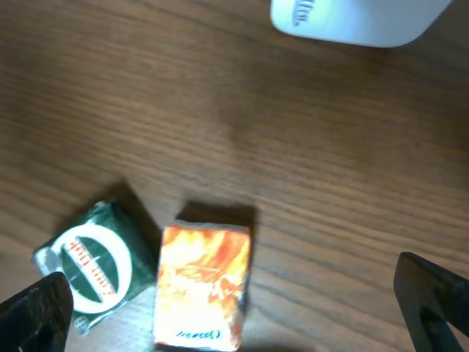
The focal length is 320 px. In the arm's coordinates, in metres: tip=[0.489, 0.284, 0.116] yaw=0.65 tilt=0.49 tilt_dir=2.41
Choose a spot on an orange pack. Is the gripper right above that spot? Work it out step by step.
Orange pack: at (204, 249)
Spot straight below the gripper: (238, 242)
Offset right in the image ≈ -0.021 m
Offset up in the image ≈ -0.004 m
Image right, in the arm's axes = (cos(yaw), sin(yaw)) = (cos(0.65), sin(0.65)) = (0.796, 0.605)
Image up, in the arm's axes = (-sin(yaw), cos(yaw)) = (-0.605, 0.796)
Move = offset right × image right + offset up × image up = -0.021 × (0.796, 0.605) + (-0.004) × (-0.605, 0.796) = (-0.014, -0.016) m
New position = tip + move = (0.489, 0.284) + (-0.014, -0.016) = (0.475, 0.268) m
Distance to move = √((-0.014)² + (-0.016)²) = 0.021 m
Lined up (within 0.02 m)? 0.021 ≥ 0.02, so no
